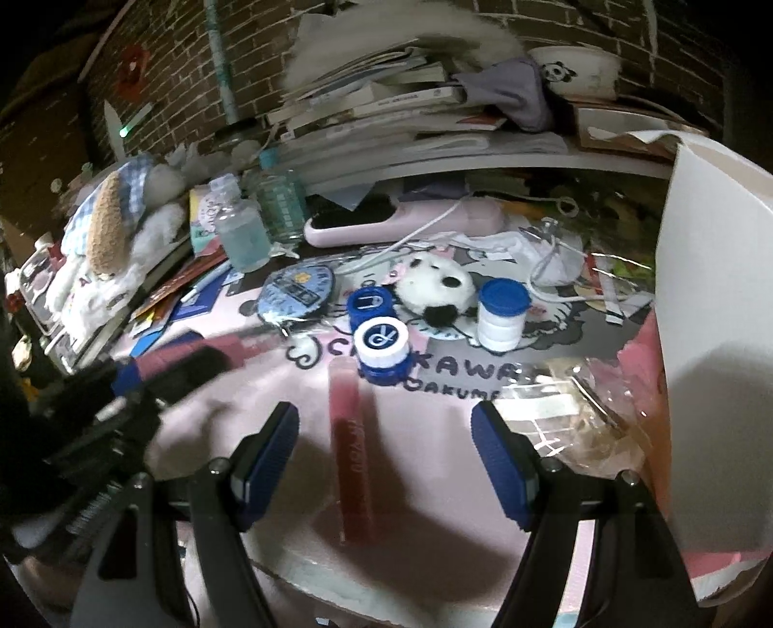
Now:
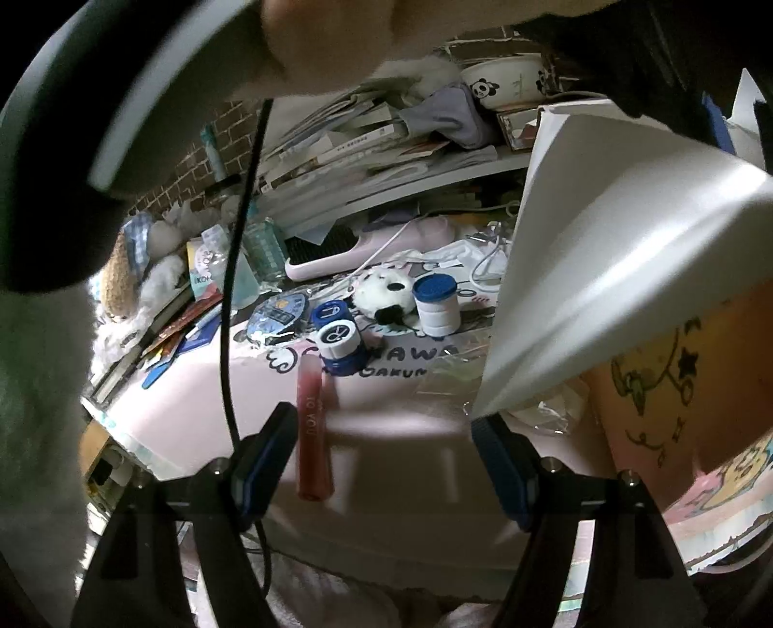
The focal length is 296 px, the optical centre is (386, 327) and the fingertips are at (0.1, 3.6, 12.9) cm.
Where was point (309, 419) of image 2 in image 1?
[352, 450]
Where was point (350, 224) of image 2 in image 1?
[386, 190]
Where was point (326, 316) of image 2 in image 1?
[365, 307]
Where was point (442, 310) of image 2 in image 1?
[510, 326]
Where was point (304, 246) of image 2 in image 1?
[330, 208]
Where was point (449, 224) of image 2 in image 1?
[501, 212]
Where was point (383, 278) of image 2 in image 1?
[437, 269]
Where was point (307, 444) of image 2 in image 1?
[353, 484]
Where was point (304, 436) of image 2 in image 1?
[347, 472]
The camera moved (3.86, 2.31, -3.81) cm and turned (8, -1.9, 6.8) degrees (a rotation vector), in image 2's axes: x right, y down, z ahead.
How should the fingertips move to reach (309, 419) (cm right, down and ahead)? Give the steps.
Match in image 1: (352, 450)
Lens distortion: small
Corrected for the turn = (352, 450) rotated by (-8, 1.9, -6.8) degrees = (378, 504)
Shift in y = 504 − 419 = 85 px
Pixels from centre = 504 − 327 = 177 px
Depth = (focal length × move down − pixels from centre × move ahead) ÷ shift = (296 × 2.31 − 177 × (-3.81)) ÷ 85 = (683.76 − (-674.37)) ÷ 85 = 1358.13 ÷ 85 = 16.0 cm
Right of the camera ≈ -4.4 cm
Down from the camera ≈ 5.3 cm
Offset = (right, down, depth) − fingertips = (-4.4, 5.3, 16.0) − (0.1, 3.6, 12.9) = (-4.5, 1.7, 3.1) cm
If I closed now, would that point be between the fingertips? no
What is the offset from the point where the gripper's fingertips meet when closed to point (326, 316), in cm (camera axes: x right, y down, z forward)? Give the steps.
Match in image 1: (365, 307)
Lens distortion: small
Corrected for the turn = (365, 307) rotated by (-8, 1.9, -6.8) degrees = (375, 350)
Shift in x = 375 − 326 = 49 px
Pixels from centre = 375 − 386 = -11 px
Depth = (focal length × move right − pixels from centre × move ahead) ÷ shift = (296 × 3.86 − (-11) × (-3.81)) ÷ 49 = (1142.56 − 41.91) ÷ 49 = 1100.65 ÷ 49 = 22.5 cm
Right of the camera = (x − centre x) × depth ÷ focal length = (326 − 386) × 22.5 ÷ 296 = -4.6 cm
Down from the camera = (y − centre y) × depth ÷ focal length = (316 − 327) × 22.5 ÷ 296 = -0.8 cm
Offset = (right, down, depth) − fingertips = (-4.6, -0.8, 22.5) − (0.1, 3.6, 12.9) = (-4.7, -4.4, 9.6) cm
If I closed now, would that point be between the fingertips? no
